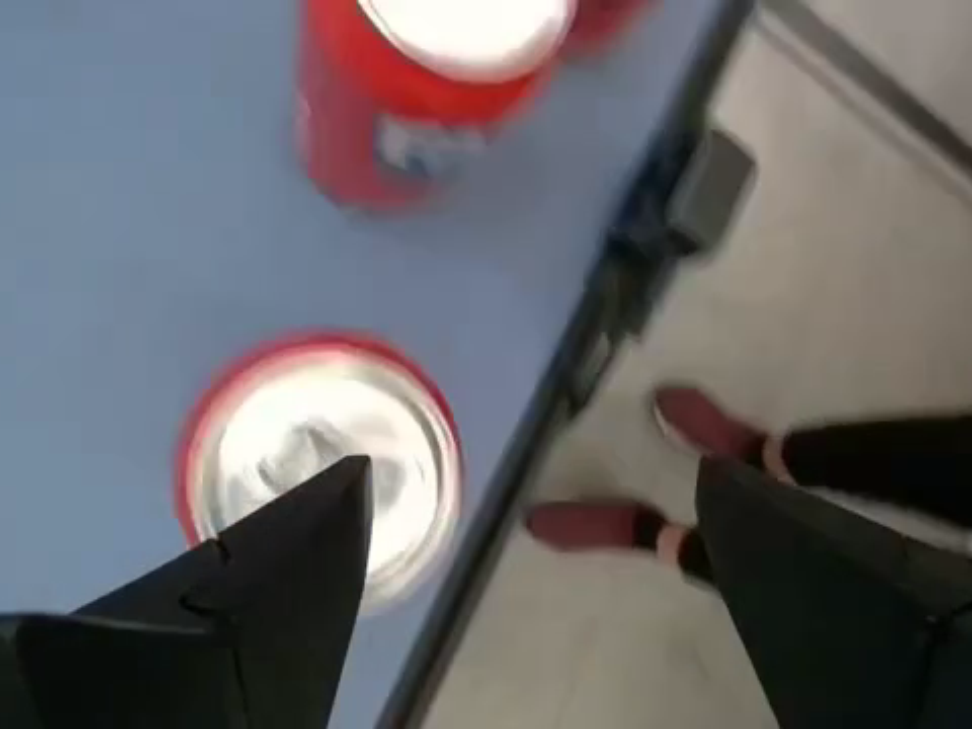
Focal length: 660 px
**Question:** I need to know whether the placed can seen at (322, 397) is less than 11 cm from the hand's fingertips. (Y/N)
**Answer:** Y

